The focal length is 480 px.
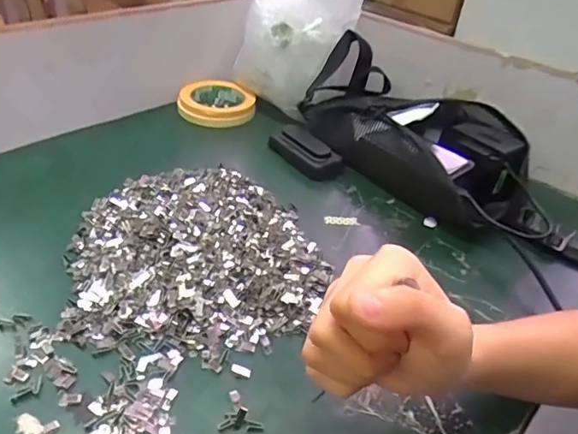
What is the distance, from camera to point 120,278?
1.313ft

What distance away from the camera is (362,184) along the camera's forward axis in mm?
584

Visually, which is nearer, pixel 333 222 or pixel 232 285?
pixel 232 285

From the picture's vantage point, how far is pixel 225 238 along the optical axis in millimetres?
448

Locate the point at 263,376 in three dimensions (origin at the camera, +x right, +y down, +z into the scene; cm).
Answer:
(-1.9, 11.7, 35.4)

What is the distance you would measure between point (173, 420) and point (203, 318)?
8.4 centimetres

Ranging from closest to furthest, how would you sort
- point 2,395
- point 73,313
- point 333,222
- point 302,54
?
point 2,395 < point 73,313 < point 333,222 < point 302,54

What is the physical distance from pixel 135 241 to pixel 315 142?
0.256 metres

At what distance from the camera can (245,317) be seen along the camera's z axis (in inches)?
15.38

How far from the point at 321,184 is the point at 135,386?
0.313 metres

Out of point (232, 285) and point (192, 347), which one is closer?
point (192, 347)

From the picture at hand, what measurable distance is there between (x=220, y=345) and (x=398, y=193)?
286 millimetres

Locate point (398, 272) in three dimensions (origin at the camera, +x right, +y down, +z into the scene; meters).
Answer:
(0.051, 0.026, 0.225)

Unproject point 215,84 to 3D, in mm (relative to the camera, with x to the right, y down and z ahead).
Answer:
(-110, -200, 726)

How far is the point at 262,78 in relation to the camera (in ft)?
2.217

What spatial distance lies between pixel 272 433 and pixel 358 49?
1.679 ft

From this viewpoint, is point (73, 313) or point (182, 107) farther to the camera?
point (182, 107)

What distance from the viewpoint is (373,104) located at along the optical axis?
599mm

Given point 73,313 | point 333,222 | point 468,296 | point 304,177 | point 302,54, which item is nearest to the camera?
point 73,313

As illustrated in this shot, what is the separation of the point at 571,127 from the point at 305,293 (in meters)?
0.396

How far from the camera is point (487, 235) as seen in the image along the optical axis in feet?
1.614

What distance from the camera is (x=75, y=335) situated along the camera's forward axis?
14.41 inches

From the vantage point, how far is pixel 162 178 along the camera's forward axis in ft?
1.745
